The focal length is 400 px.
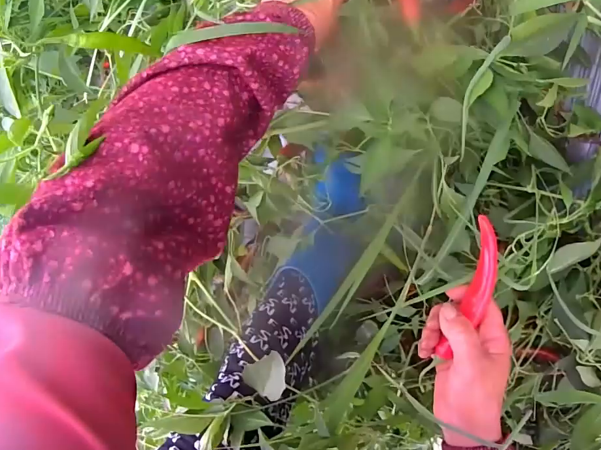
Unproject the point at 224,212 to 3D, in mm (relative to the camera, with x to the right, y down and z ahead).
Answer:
(-51, -8, 266)

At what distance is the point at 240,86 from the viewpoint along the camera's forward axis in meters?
0.27

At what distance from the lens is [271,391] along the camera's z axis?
1.146 ft

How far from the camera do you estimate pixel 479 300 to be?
0.31 meters

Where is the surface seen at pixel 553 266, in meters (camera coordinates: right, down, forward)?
(0.277, 0.052, 0.379)

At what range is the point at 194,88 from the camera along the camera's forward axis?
246mm

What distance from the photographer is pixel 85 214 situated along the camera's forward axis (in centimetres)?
18.3

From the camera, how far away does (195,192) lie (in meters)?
0.24

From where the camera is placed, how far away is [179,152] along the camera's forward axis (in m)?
0.23

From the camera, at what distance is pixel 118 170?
0.19 meters

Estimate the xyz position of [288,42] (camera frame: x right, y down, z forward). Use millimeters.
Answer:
(-12, -139, 285)

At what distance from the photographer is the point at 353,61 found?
0.41 meters

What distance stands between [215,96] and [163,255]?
0.12m
